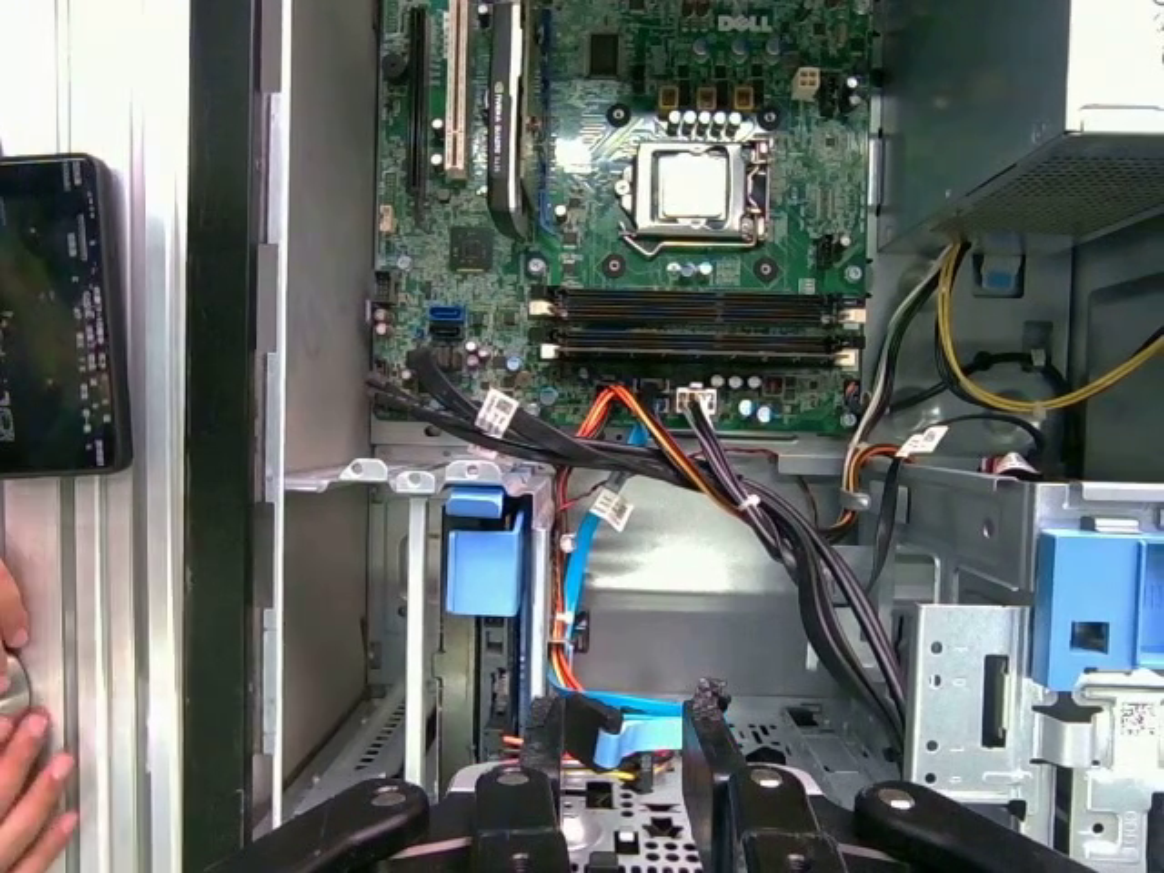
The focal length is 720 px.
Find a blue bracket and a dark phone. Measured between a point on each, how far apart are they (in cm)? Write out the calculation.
Blue bracket: pixel (1101, 581), depth ≈ 20.4 cm
Dark phone: pixel (62, 308), depth ≈ 37.0 cm
Difference across the image ≈ 43.3 cm
Depth difference = 37.0 − 20.4 = 16.6 cm
Distance = √(difference across the image² + depth difference²) = √(43.3² + 16.6²) = 46.4 cm
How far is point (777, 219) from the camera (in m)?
0.355
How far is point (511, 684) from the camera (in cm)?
23.1
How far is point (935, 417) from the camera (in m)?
0.364
